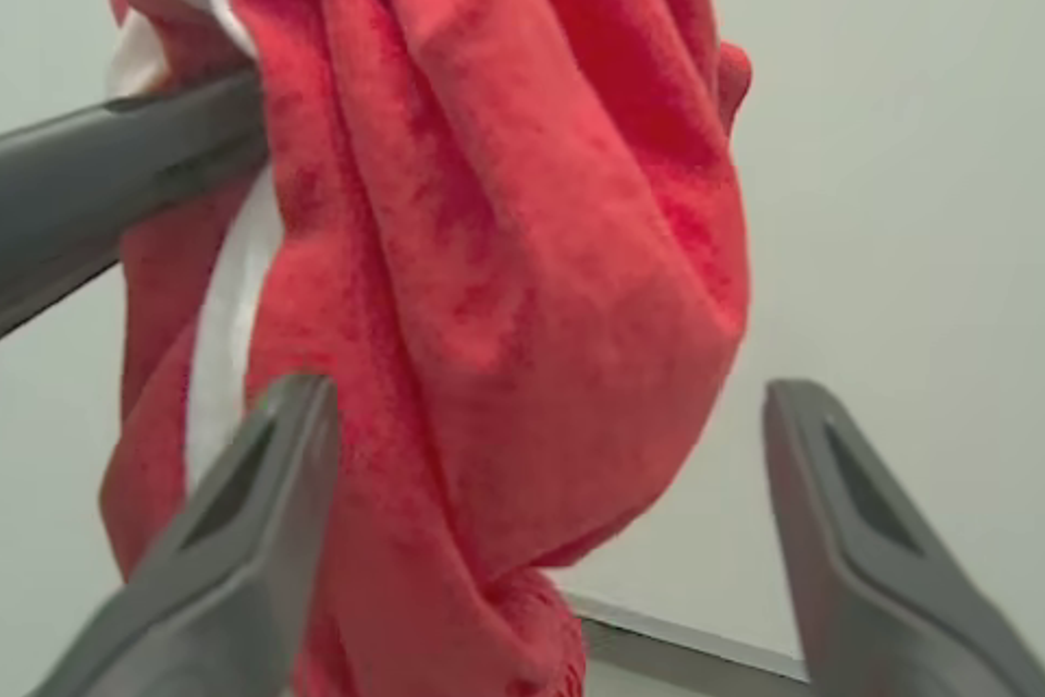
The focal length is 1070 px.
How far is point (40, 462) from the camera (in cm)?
86.9
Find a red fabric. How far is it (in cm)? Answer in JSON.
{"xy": [506, 79], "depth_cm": 12.2}
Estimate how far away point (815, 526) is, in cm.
8.9
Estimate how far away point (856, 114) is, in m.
0.739
